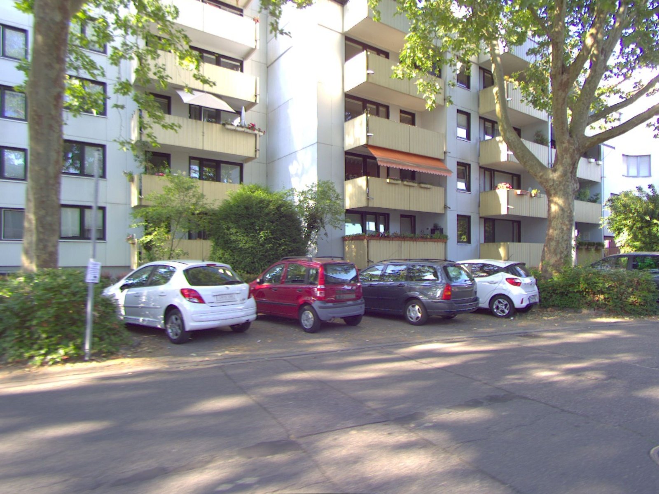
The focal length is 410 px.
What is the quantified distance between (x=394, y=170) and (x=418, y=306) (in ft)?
44.2

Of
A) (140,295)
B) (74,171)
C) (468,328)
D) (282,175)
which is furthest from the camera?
(282,175)

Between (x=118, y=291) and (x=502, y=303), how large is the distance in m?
9.32

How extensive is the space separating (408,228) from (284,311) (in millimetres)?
14847

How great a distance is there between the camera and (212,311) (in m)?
7.33

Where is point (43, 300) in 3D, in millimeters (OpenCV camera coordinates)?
(-4381, 786, 6170)

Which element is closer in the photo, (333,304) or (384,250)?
(333,304)

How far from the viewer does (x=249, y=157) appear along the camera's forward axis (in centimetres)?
2260

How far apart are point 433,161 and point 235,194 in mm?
10629

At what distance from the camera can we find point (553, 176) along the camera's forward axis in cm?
1298

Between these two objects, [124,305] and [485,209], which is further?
[485,209]

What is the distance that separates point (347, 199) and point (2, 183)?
16075 millimetres

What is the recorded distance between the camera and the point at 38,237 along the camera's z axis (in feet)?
24.0

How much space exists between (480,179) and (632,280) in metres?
12.7

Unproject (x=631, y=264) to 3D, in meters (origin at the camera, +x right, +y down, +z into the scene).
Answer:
(8.94, 0.49, 12.07)

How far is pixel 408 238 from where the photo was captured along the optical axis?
65.5 feet

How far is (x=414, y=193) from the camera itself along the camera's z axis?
2026 centimetres

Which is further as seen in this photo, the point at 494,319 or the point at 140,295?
the point at 494,319

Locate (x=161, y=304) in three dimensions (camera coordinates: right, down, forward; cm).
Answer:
(-317, 104, 760)

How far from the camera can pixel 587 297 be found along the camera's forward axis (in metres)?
11.9

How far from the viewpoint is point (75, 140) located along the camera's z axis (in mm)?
17958

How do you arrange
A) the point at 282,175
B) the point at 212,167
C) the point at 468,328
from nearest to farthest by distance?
the point at 468,328 → the point at 282,175 → the point at 212,167

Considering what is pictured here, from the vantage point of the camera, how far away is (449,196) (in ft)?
71.1
